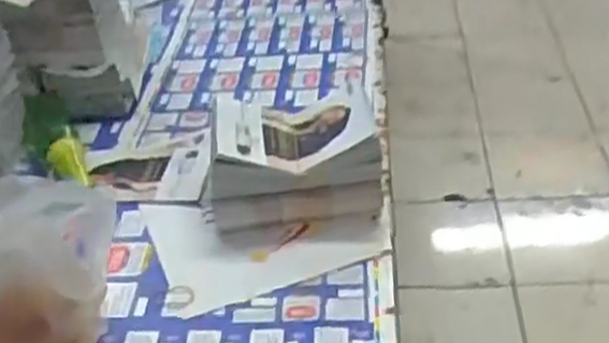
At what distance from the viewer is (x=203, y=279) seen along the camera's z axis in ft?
2.67

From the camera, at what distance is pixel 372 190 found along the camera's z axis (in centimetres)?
84.9

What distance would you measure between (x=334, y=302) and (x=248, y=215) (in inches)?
5.31

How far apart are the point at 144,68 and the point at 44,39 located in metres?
0.24

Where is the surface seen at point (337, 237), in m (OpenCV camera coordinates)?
(0.036, 0.070, 0.868)

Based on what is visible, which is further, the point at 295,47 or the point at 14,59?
the point at 295,47

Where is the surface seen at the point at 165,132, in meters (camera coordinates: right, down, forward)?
(-0.185, -0.052, 1.070)

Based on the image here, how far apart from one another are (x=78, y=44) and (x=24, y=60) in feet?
0.24

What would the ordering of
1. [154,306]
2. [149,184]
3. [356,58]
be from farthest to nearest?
[356,58]
[149,184]
[154,306]

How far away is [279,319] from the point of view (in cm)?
77.0

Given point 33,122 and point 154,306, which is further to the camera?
point 33,122

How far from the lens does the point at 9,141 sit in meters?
1.00

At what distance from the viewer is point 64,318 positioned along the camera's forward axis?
70.8cm

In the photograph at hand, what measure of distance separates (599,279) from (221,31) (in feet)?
3.26

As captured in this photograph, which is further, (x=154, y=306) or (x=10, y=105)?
(x=10, y=105)

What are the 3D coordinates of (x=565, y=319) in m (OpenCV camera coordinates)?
(0.525, 0.298, 1.634)

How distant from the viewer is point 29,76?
3.203ft

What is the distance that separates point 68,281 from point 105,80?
1.599 feet

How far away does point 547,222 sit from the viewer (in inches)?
86.89

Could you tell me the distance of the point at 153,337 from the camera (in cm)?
75.2

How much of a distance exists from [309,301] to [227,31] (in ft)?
2.14

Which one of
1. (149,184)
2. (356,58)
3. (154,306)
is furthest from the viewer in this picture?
(356,58)

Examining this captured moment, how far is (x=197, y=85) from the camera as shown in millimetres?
1159
